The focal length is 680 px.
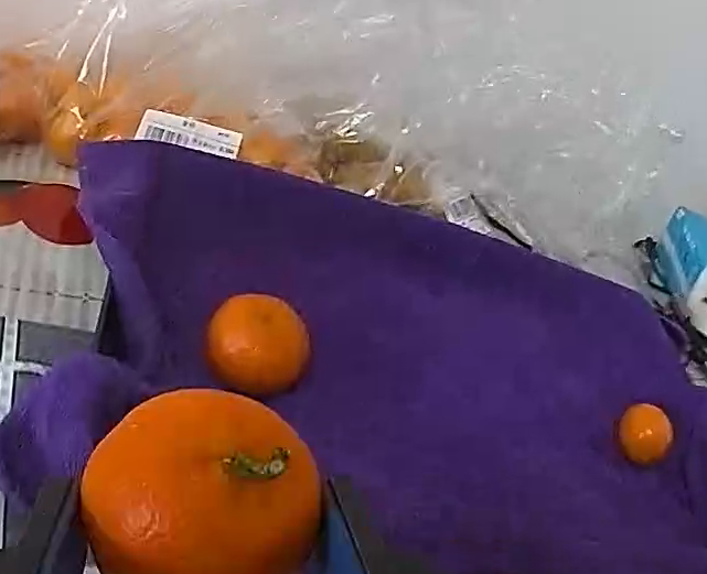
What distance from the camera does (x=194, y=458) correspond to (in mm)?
97

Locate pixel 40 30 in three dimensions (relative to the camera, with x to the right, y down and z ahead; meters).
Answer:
(-0.191, -0.168, 0.377)

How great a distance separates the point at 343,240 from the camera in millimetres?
362

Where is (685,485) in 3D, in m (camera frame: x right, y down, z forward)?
(0.191, 0.105, 0.337)

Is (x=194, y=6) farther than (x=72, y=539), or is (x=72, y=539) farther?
(x=194, y=6)

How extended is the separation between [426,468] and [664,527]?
14.2 cm

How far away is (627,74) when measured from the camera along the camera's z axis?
544 millimetres

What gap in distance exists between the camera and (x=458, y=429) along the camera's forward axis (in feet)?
0.989

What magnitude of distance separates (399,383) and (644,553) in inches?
5.29

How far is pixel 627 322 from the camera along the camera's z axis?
41.5 cm

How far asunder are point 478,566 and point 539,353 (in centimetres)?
18.7

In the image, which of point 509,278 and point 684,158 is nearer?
point 509,278

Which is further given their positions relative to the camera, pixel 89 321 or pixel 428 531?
pixel 89 321

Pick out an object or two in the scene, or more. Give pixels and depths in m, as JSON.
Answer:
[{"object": "large stemmed orange", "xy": [202, 506], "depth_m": 0.093}, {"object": "purple towel", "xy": [441, 372], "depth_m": 0.329}]

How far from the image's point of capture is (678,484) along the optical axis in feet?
1.104

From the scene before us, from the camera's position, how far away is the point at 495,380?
342mm

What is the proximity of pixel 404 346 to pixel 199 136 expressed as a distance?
0.158 meters

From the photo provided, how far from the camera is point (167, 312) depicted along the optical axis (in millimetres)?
274
